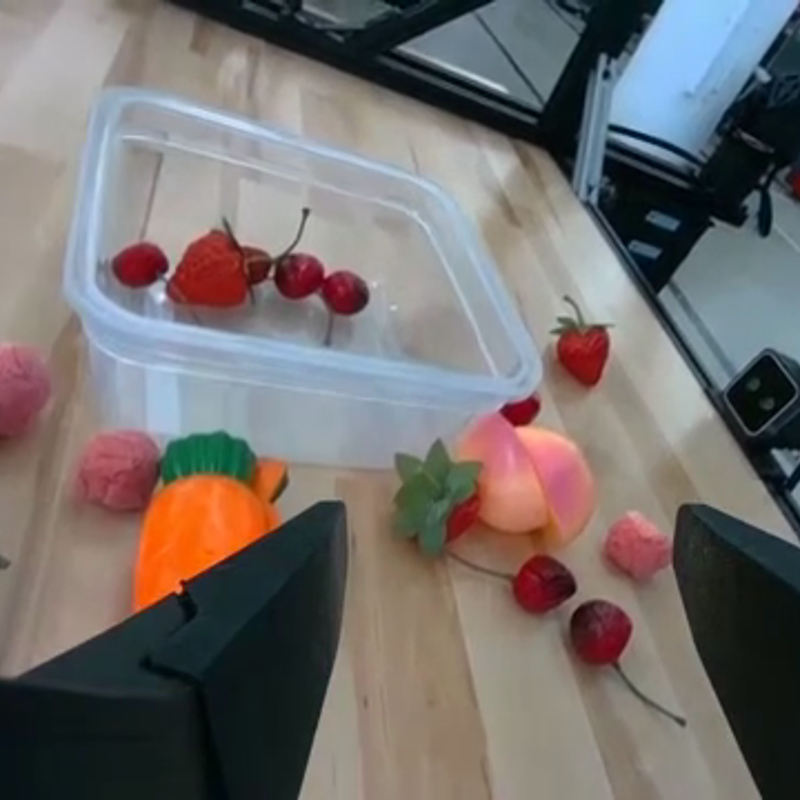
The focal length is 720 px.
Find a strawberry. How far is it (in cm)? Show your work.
Pixel: (583, 345)
Endpoints: (556, 326), (604, 362)
Apparent span = sqrt((604 - 556)^2 + (362 - 326)^2) = 60 px
Actual span ≈ 3.6 cm
Depth = focal length * actual span / apparent span = 720 * 3.6 / 60 = 43.2 cm
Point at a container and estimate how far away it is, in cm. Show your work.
Pixel: (376, 401)
Endpoints: (68, 248), (526, 333)
Apparent span = sqrt((526 - 68)^2 + (333 - 248)^2) = 466 px
Actual span ≈ 16.9 cm
Depth = focal length * actual span / apparent span = 720 * 16.9 / 466 = 26.1 cm
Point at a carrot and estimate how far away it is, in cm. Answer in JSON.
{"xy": [212, 512], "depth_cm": 20.6}
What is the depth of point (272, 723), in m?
0.074
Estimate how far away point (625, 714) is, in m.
0.264
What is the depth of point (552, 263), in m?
0.545
